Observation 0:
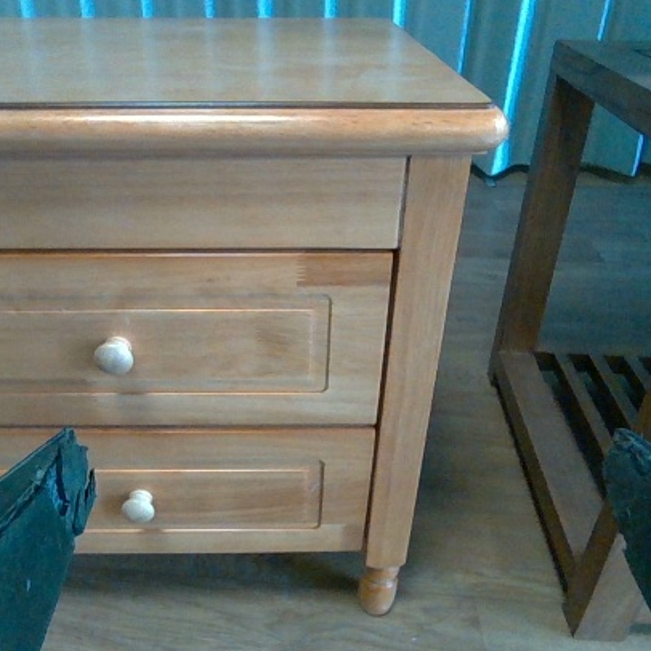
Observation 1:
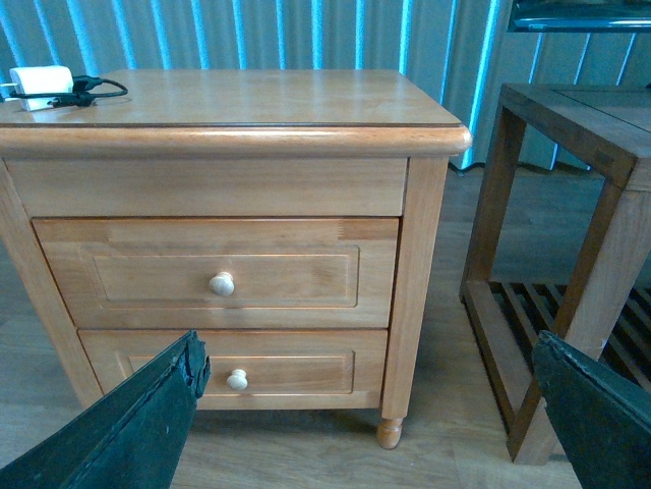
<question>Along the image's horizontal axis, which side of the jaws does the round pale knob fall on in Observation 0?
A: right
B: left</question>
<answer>B</answer>
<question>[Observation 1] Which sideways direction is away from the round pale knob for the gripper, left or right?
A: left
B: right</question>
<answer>B</answer>
